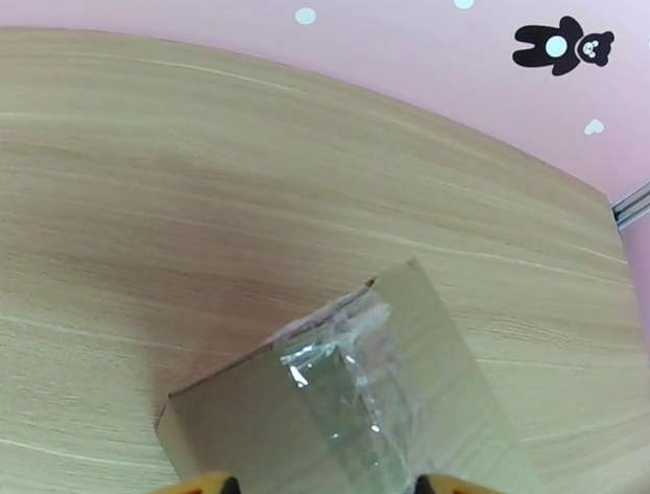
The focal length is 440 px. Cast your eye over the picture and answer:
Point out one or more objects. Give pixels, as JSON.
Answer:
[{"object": "clear tape", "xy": [360, 400]}]

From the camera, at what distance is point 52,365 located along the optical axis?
0.26 metres

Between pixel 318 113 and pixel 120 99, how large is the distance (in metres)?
0.21

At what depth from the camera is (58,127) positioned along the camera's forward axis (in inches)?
13.15

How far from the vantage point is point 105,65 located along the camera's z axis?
1.262ft

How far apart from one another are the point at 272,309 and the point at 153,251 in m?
0.10

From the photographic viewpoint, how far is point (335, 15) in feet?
1.42

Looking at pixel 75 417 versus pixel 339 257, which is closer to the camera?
pixel 75 417

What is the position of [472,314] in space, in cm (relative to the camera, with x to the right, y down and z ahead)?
(15.0, 6.7, 42.6)

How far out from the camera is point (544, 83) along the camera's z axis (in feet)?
1.63

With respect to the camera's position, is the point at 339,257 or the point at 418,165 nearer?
the point at 339,257

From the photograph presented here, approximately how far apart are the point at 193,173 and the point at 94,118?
4.57 inches

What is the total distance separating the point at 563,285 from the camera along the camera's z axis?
516 mm

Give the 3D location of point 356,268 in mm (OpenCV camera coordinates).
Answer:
(28, 19, 392)

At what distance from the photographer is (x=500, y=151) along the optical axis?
581mm

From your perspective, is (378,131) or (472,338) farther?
(378,131)

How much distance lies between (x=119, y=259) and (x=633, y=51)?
25.25 inches

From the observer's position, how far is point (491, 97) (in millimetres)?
529
